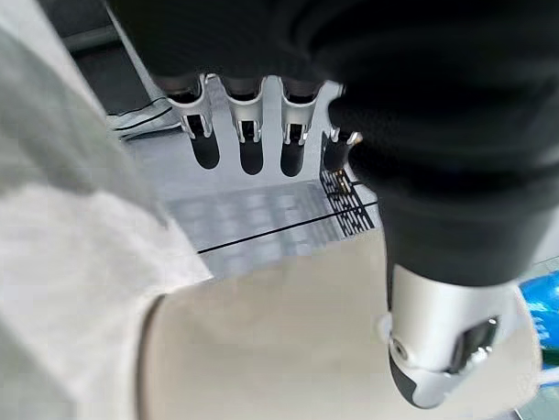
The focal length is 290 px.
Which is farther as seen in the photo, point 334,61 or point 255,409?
point 255,409

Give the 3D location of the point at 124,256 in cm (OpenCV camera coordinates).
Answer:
(-7.3, 2.2, 13.4)

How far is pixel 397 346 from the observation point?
0.076 m

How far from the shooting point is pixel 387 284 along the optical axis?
73 millimetres

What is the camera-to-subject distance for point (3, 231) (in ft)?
0.278

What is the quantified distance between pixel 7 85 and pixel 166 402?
0.459 feet

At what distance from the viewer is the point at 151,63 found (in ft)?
0.234

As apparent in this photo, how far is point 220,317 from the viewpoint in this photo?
0.126 meters

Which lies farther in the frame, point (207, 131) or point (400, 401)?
point (207, 131)

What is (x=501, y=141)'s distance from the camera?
0.044m

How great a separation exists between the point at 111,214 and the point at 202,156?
0.066 meters

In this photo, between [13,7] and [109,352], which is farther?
[13,7]

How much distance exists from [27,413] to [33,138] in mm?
98

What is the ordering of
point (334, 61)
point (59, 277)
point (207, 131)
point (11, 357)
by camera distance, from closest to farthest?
point (334, 61)
point (11, 357)
point (59, 277)
point (207, 131)

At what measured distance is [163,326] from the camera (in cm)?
12.6

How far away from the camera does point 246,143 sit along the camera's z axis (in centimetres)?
17.3

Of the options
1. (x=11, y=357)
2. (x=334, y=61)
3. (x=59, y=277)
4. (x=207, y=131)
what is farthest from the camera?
(x=207, y=131)

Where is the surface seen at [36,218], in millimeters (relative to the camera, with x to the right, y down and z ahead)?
(-82, 3, 98)

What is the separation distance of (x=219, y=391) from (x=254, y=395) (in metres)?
0.014

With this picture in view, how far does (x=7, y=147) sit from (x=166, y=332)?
89 mm

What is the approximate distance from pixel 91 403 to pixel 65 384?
0.011 meters

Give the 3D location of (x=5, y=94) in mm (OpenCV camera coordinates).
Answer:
(-106, -44, 115)

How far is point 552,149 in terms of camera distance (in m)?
0.046
